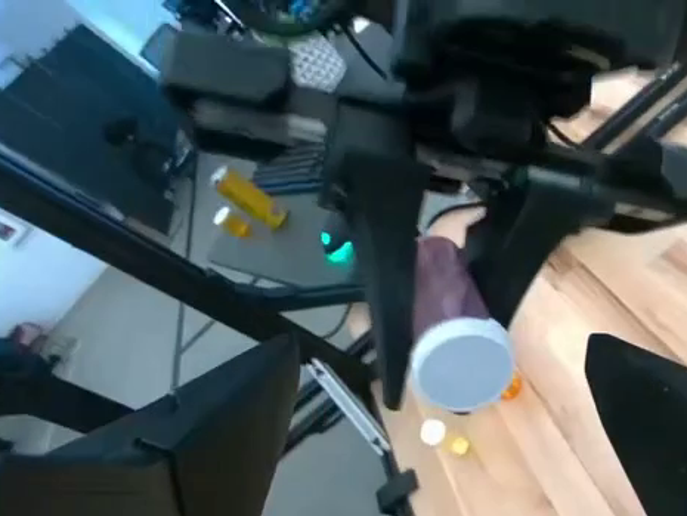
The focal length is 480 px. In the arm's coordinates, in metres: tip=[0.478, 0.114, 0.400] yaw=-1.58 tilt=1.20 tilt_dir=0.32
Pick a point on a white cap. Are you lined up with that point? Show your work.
White cap: pixel (463, 365)
Where the gripper would land if it went straight down: (505, 394)
Error right in the picture ≈ -0.006 m
Error up in the picture ≈ 0.006 m
Picture right, in the arm's axes = (cos(yaw), sin(yaw)) = (cos(-1.58), sin(-1.58)) = (-0.009, -1.000)
Picture up, in the arm's axes = (-sin(yaw), cos(yaw)) = (1.000, -0.009)
Move = error right · picture right + error up · picture up = -0.006 · (-0.009, -1.000) + 0.006 · (1.000, -0.009) = (0.006, 0.006) m
Goal = tip + move = (0.478, 0.114) + (0.006, 0.006) = (0.484, 0.120) m
Distance to move = √(0.006² + 0.006²) = 0.008 m
Lined up (within 0.02 m)? 0.008 < 0.02, so yes
